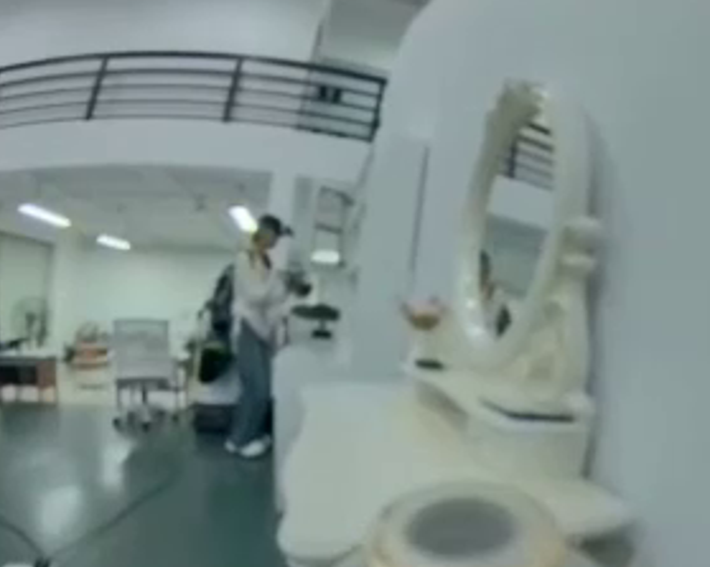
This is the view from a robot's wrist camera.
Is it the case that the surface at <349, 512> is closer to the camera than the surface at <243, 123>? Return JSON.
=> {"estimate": true}
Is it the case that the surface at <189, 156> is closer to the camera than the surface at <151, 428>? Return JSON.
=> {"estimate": false}
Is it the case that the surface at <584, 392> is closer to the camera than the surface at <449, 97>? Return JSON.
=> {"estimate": true}
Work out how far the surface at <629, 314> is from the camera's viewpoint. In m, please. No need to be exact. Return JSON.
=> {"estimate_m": 0.5}
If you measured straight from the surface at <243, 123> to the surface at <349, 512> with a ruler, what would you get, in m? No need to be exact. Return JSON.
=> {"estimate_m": 4.1}
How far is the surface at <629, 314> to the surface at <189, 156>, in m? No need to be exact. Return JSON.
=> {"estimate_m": 4.1}
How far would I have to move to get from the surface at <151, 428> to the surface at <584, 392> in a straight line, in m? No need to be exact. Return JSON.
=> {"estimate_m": 3.3}
